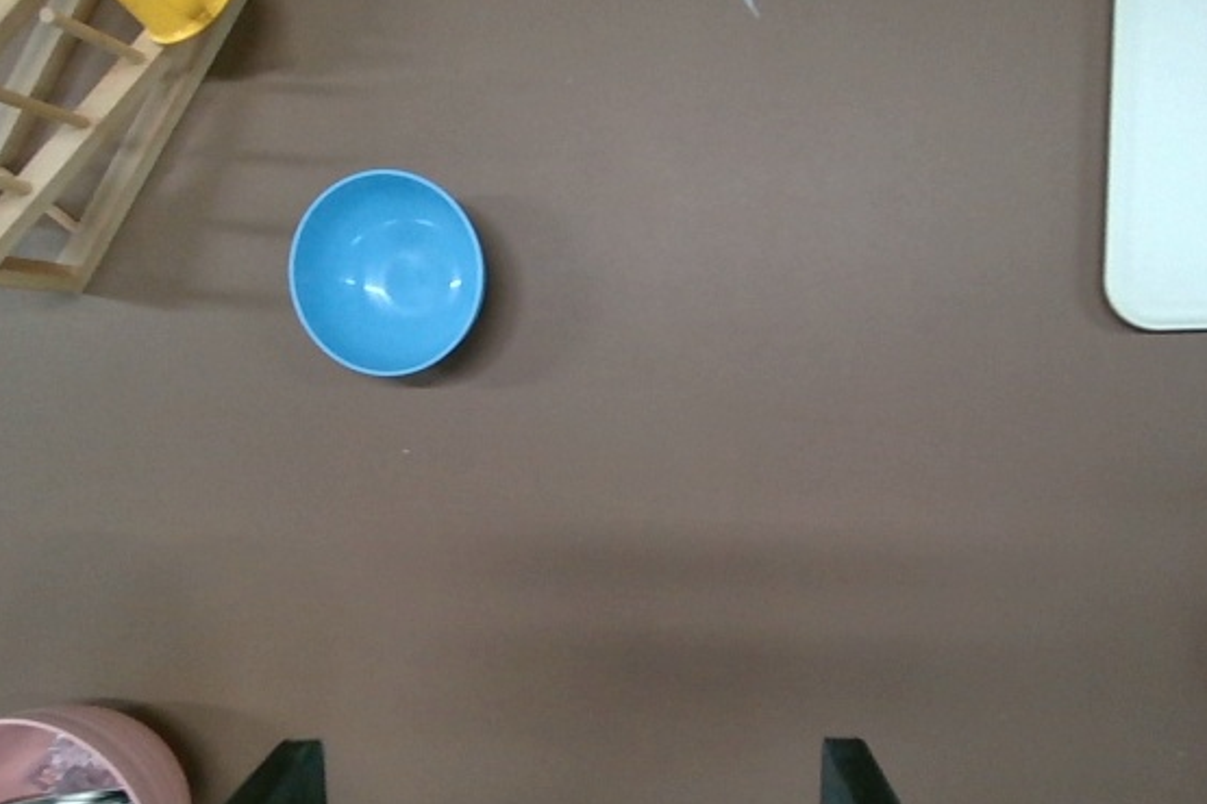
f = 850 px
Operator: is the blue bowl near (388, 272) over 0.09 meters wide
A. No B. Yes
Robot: B
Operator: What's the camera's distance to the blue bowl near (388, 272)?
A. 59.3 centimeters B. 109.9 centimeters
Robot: A
